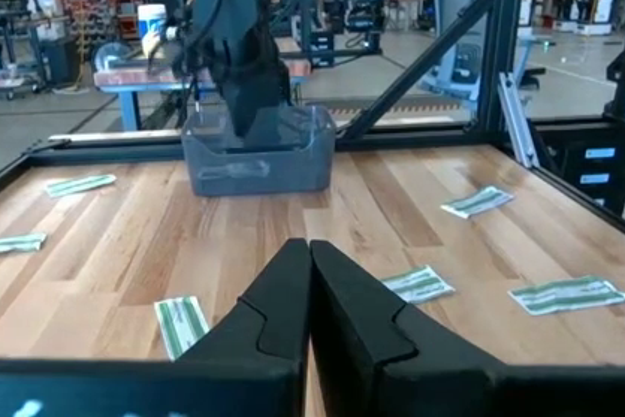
If a marble started at the pale green adhesive bandage strip at (183, 322) and rolled straight toward the left edge of the photo, would it cross the photo's centre line? Answer: no
Starting your eye at the pale green adhesive bandage strip at (183, 322) in the image and moving it to the green-printed strip at (588, 280), does your gaze move left or right? Answer: right
